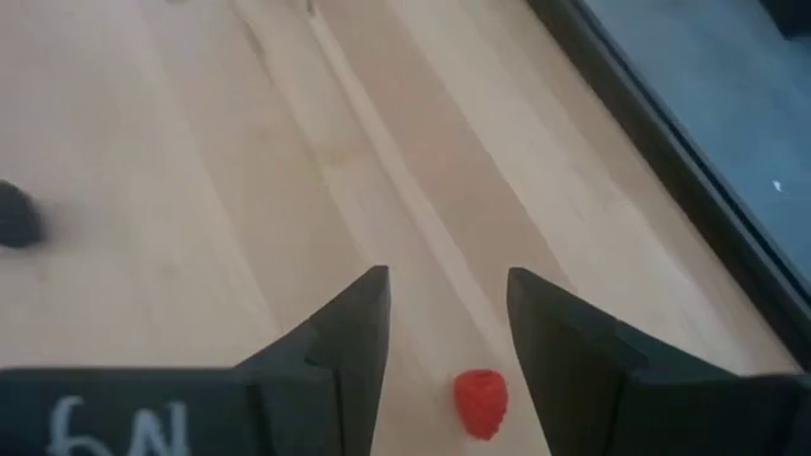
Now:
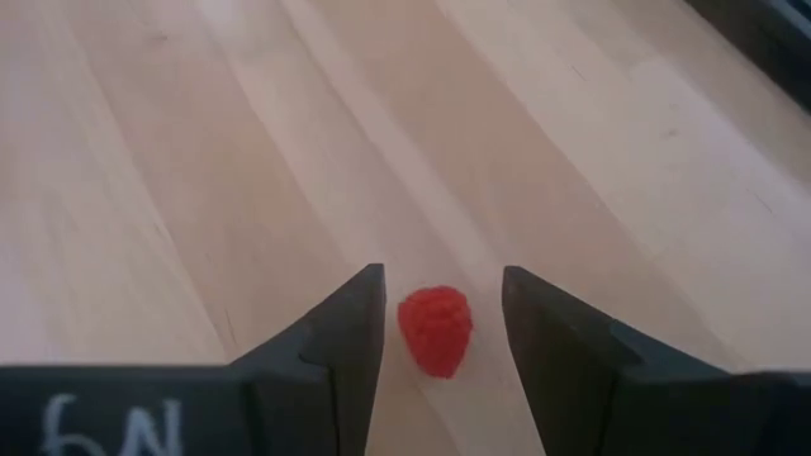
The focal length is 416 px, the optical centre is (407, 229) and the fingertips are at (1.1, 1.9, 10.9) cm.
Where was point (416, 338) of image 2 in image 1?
[464, 406]
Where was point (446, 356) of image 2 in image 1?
[486, 421]
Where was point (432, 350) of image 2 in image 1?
[475, 416]
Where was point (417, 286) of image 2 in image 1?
[465, 369]
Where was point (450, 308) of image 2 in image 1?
[491, 385]
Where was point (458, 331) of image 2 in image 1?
[496, 402]
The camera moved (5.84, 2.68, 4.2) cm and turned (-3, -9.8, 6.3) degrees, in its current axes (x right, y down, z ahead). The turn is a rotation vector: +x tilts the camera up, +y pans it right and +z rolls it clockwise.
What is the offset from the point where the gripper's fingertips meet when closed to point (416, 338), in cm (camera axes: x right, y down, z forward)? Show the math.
Same point in image 1: (464, 406)
Lens distortion: small
Without the rotation = (464, 406) rotated by (3, 9.8, -6.3) degrees = (556, 376)
Parallax in x = 556 − 416 = 140 px
Pixels from centre = 556 − 407 = 149 px
Depth = (focal length × move right − pixels from centre × move ahead) / parallax = (416 × 5.84 − 149 × 4.2) / 140 = (2429.44 − 625.8) / 140 = 1803.64 / 140 = 12.9 cm
Right of the camera = (x − centre x) × depth / focal length = (416 − 407) × 12.9 / 416 = 0.3 cm
Down from the camera = (y − centre y) × depth / focal length = (338 − 229) × 12.9 / 416 = 3.4 cm
From the fingertips = (right, down, depth) − fingertips = (0.3, 3.4, 12.9) − (1.1, 1.9, 10.9) = (-0.8, 1.5, 2.0) cm
Would closing now pinch that exact spot? no
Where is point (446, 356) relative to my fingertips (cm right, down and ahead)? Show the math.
Same point in image 1: (486, 421)
Lens distortion: small
Without the rotation = (486, 421) rotated by (3, 9.8, -6.3) degrees = (581, 390)
Parallax in x = 581 − 446 = 135 px
Pixels from centre = 581 − 407 = 174 px
Depth = (focal length × move right − pixels from centre × move ahead) / parallax = (416 × 5.84 − 174 × 4.2) / 135 = (2429.44 − 730.8) / 135 = 1698.64 / 135 = 12.6 cm
Right of the camera = (x − centre x) × depth / focal length = (446 − 407) × 12.6 / 416 = 1.2 cm
Down from the camera = (y − centre y) × depth / focal length = (356 − 229) × 12.6 / 416 = 3.8 cm
From the fingertips = (right, down, depth) − fingertips = (1.2, 3.8, 12.6) − (1.1, 1.9, 10.9) = (0.1, 1.9, 1.7) cm
Would closing now pinch that exact spot? no
